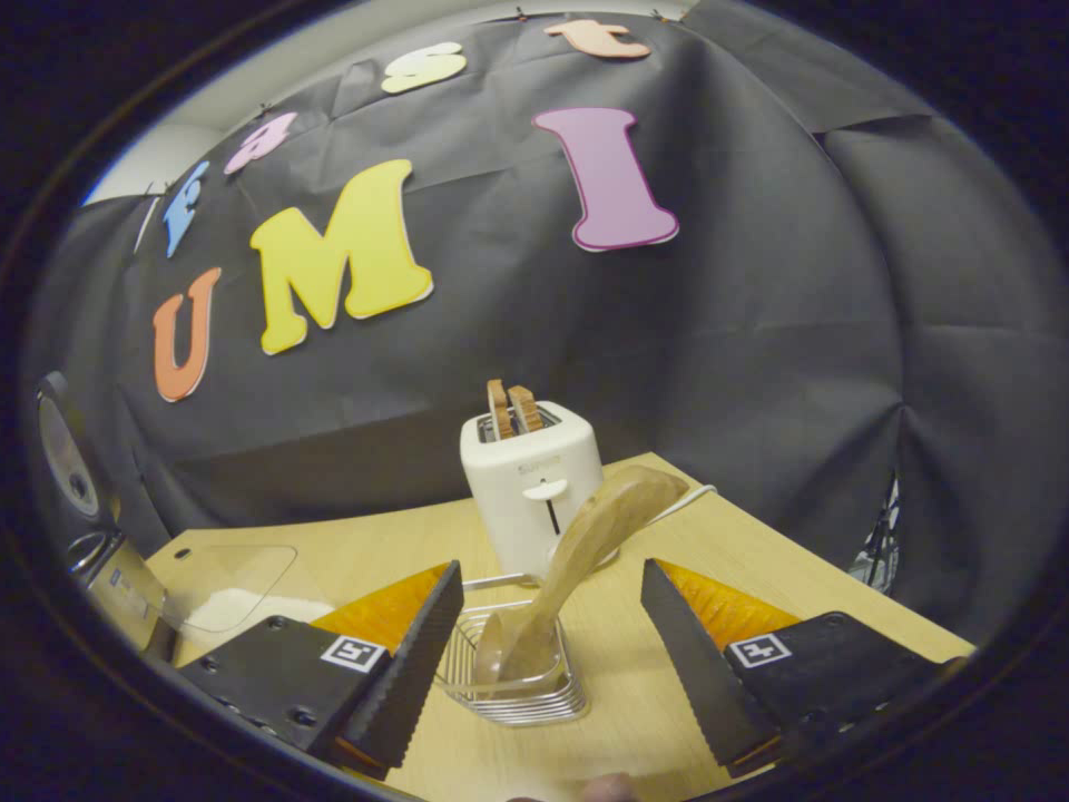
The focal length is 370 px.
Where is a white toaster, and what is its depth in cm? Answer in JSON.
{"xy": [536, 469], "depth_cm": 30.6}
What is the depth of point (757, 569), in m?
0.270
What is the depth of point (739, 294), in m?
0.457
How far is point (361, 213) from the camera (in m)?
0.437
